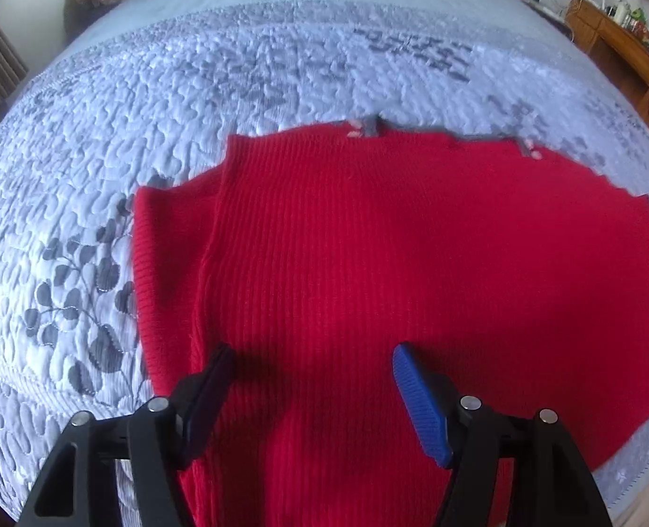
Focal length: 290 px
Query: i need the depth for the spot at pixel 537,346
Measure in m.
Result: Roughly 0.132 metres.
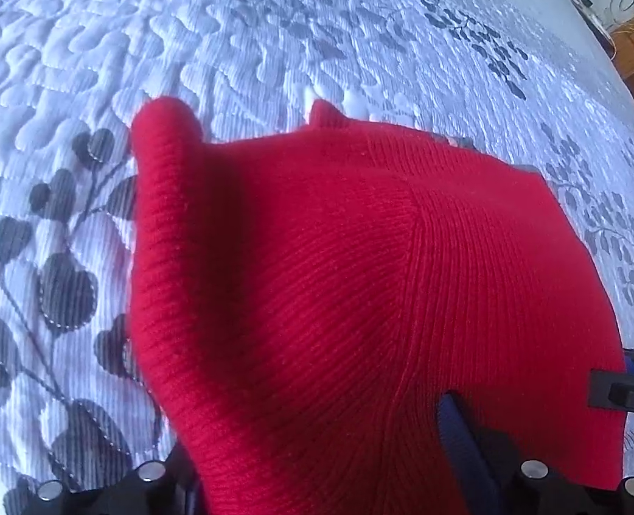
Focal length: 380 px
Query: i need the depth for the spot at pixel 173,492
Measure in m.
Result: Roughly 0.068 metres.
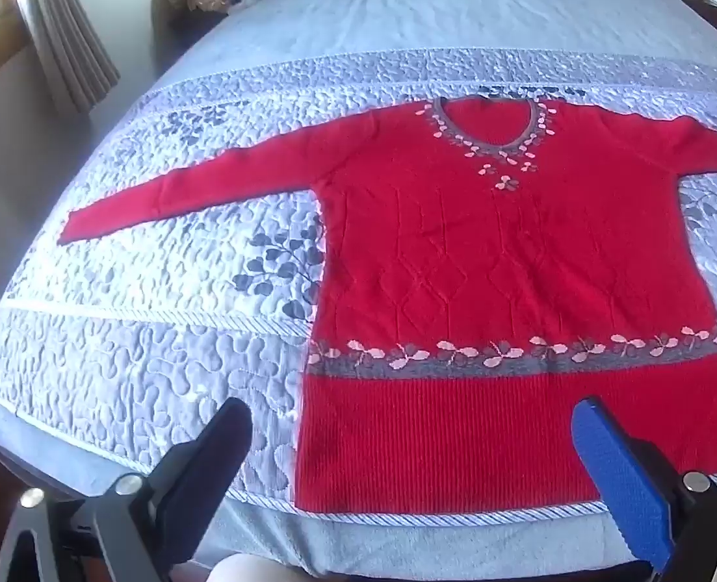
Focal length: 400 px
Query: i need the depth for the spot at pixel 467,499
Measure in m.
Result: Roughly 0.264 metres.
